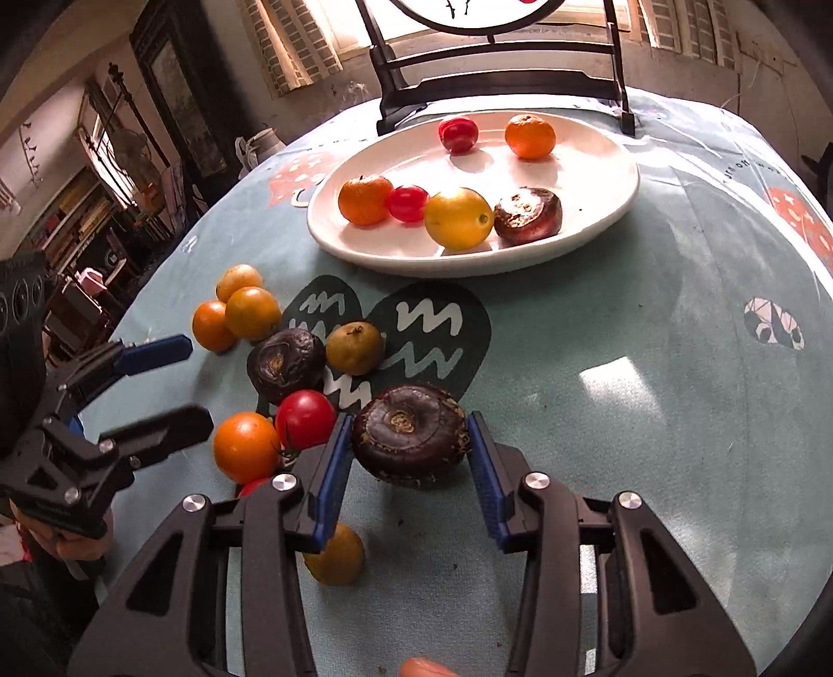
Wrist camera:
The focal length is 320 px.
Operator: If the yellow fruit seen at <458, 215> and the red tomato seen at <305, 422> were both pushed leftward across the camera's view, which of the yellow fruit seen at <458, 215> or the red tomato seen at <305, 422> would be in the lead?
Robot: the red tomato
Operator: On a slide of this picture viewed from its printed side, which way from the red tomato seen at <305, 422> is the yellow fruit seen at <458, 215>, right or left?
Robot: right
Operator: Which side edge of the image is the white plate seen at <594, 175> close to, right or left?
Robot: right
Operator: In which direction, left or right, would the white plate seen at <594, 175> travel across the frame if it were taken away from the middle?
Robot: right
